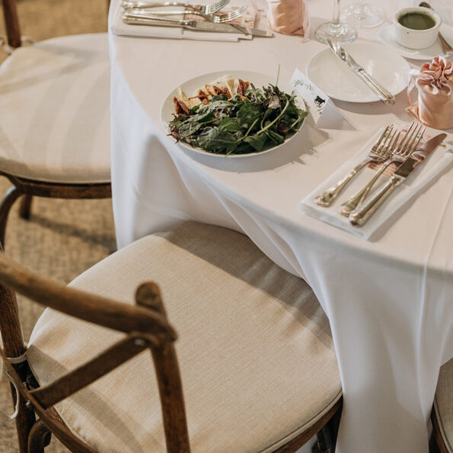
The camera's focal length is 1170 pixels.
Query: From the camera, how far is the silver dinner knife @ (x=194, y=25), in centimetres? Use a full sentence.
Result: The silver dinner knife @ (x=194, y=25) has a depth from the camera of 194 cm.
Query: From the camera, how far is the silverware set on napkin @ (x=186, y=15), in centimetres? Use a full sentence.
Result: The silverware set on napkin @ (x=186, y=15) has a depth from the camera of 197 cm.
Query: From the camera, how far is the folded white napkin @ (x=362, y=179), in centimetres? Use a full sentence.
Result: The folded white napkin @ (x=362, y=179) has a depth from the camera of 166 cm.
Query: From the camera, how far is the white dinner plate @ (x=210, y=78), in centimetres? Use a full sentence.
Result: The white dinner plate @ (x=210, y=78) has a depth from the camera of 183 cm.
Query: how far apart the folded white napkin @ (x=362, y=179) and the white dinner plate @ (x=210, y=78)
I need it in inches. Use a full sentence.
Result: A string stretched from the folded white napkin @ (x=362, y=179) to the white dinner plate @ (x=210, y=78) would measure 12 in.
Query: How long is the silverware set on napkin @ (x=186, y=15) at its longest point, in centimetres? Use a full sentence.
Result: In real life, the silverware set on napkin @ (x=186, y=15) is about 25 cm long.
